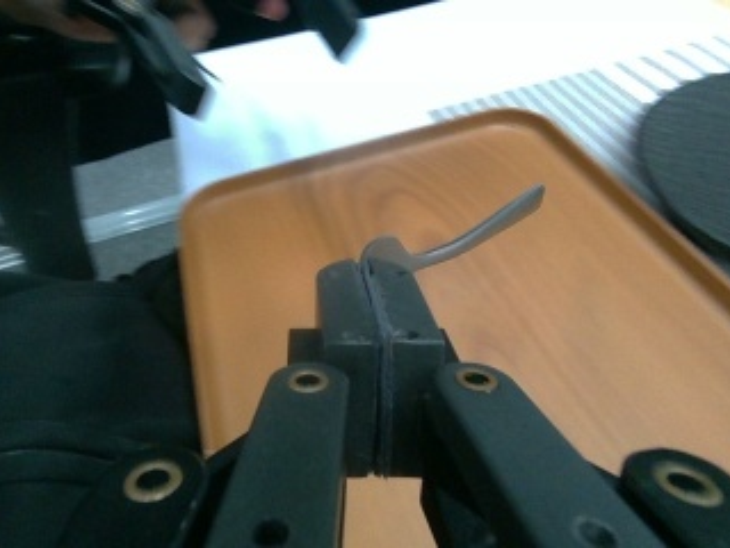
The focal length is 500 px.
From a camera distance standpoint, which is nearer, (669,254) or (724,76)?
(669,254)

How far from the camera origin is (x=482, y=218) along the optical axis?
31.4 centimetres

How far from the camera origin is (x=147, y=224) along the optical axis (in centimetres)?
141.6

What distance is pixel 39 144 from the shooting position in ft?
1.296

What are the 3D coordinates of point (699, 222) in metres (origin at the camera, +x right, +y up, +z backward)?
(0.179, 0.028, -0.285)

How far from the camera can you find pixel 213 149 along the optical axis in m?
0.380

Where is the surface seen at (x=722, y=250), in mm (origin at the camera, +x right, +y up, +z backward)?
(189, 13, -282)

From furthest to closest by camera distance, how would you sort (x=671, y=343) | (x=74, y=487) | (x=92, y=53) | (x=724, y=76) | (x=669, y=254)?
(x=724, y=76) > (x=92, y=53) > (x=669, y=254) > (x=671, y=343) > (x=74, y=487)

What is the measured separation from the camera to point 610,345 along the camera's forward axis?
0.831 ft

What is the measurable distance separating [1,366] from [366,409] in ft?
0.785

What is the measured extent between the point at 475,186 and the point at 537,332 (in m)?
0.115

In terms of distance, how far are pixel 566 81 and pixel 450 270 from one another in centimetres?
22.5

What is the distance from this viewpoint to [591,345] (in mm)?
254

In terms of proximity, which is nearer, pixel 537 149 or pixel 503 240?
pixel 503 240

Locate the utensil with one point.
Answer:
[471, 234]

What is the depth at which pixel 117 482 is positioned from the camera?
5.3 cm

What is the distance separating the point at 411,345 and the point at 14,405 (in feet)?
0.709

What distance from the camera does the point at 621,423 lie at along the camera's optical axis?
0.749 feet
